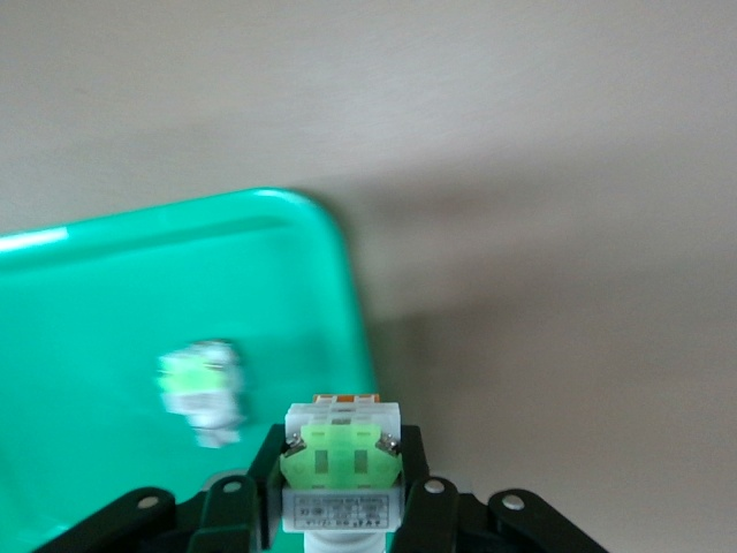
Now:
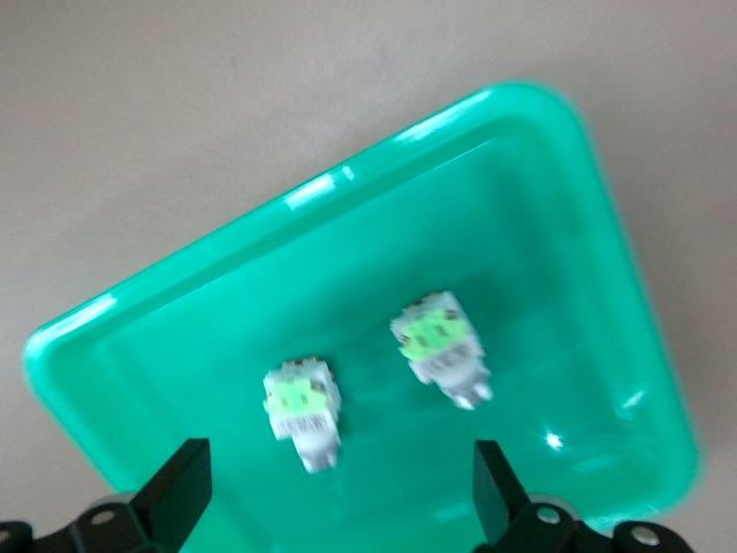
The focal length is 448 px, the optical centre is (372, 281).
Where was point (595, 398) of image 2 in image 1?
hidden
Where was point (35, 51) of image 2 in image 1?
out of view
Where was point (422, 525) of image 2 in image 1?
hidden
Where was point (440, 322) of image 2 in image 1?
[199, 368]
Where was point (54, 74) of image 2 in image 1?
out of view
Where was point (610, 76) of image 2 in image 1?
[386, 204]
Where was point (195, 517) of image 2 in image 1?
on the gripper
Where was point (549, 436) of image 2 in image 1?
hidden
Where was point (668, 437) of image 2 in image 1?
hidden
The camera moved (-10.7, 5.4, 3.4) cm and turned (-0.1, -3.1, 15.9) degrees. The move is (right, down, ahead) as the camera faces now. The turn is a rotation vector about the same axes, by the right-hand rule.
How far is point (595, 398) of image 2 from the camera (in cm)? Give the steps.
In image 1: hidden, so can't triangulate
Depth by eye ~ 27.0 cm
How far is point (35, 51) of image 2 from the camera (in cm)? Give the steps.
In image 1: out of view, so can't triangulate
Depth by eye ~ 22.8 cm
